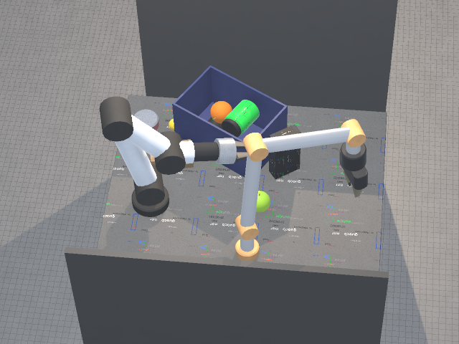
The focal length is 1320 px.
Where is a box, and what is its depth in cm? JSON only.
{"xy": [284, 158], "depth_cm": 409.1}
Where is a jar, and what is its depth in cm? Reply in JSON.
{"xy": [241, 117], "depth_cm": 411.5}
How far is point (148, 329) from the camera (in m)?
3.85
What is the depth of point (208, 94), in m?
4.30
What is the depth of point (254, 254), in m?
3.94
